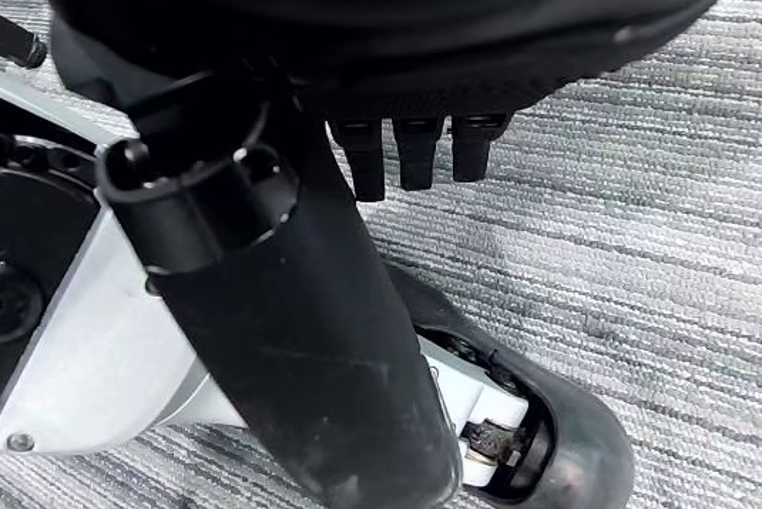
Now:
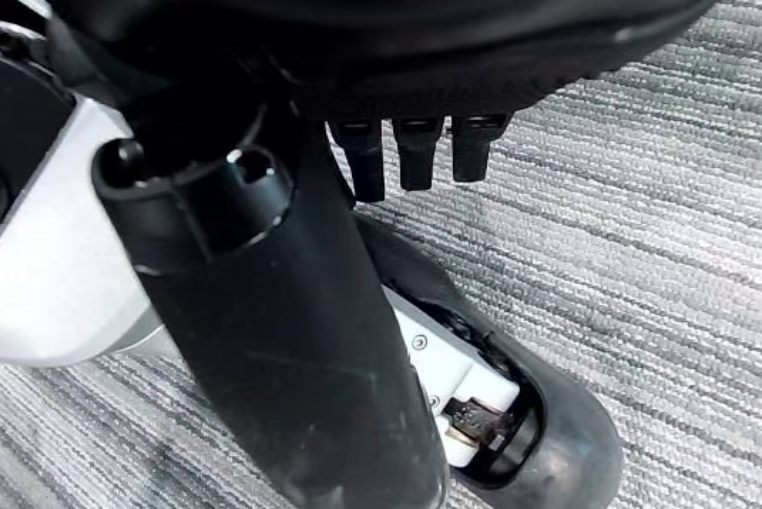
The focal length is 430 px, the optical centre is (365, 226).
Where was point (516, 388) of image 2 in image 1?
[525, 403]
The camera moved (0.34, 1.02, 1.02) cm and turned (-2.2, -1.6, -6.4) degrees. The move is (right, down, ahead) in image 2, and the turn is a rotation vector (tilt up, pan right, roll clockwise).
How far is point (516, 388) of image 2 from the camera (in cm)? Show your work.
Match in image 1: (525, 403)
Lens distortion: small
Without the rotation = (525, 403) rotated by (2.2, 1.6, 6.4) degrees = (516, 403)
Disparity in y = 403 - 388 = 15 px
Pixels from centre = 403 - 226 = 177 px
Depth = (focal length * move down - pixels from centre * move ahead) / disparity = (430 * 1.02 - 177 * 1.02) / 15 = (438.6 - 180.54) / 15 = 258.06 / 15 = 17.2 cm
